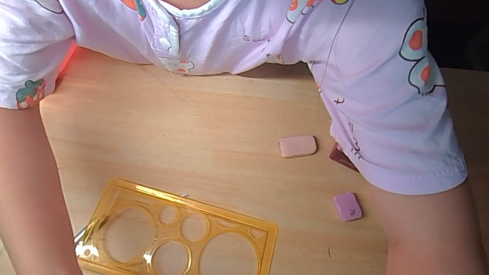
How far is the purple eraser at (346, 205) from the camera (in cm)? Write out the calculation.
Opposite edges: (342, 193), (353, 220)
True span ≈ 3.4 cm
Span in the image = √((353 - 342)² + (220 - 193)²) = 29 px
Focal length ≈ 270 px
Depth = focal length × true span / span in the image = 270 × 3.4 / 29 = 31.7 cm
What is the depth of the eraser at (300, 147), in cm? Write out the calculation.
Opposite edges: (279, 149), (316, 144)
True span ≈ 4.9 cm
Span in the image = √((316 - 279)² + (149 - 144)²) = 37 px
Depth = focal length × true span / span in the image = 270 × 4.9 / 37 = 35.8 cm
